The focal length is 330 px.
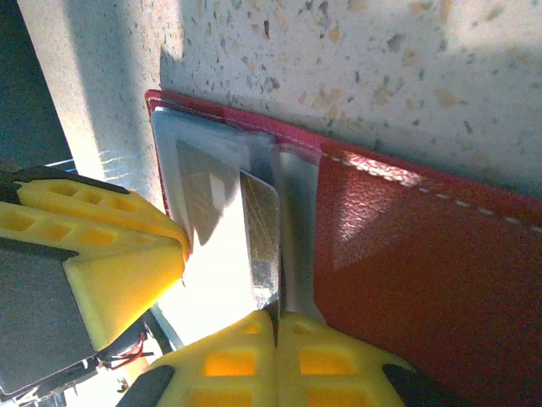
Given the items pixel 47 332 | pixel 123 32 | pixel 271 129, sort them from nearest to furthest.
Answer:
pixel 271 129 < pixel 47 332 < pixel 123 32

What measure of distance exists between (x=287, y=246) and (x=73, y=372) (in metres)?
0.39

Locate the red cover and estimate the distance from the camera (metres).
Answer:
(406, 264), 0.056 metres

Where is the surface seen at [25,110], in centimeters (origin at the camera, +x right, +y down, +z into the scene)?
(-41.1, -16.1, 54.7)

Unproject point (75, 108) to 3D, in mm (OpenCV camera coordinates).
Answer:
(-206, -103, 344)

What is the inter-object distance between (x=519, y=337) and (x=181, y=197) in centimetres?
10.4

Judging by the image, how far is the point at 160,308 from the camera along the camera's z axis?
32.7 cm

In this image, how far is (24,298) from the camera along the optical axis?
3.73 inches

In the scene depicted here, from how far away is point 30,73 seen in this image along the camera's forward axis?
0.53m

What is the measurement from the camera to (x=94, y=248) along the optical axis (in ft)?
0.34

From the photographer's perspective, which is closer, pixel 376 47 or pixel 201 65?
pixel 376 47

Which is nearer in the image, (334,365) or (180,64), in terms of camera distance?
(334,365)

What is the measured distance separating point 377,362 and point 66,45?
0.32 m

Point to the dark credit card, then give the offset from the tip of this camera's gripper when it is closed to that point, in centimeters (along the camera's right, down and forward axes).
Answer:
(261,233), offset (-0.4, -2.8, -1.0)

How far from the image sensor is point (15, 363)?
0.10m

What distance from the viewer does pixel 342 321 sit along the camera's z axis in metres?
0.07

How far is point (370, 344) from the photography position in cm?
7.0

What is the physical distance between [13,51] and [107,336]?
608mm

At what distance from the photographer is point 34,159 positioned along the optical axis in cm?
57.7
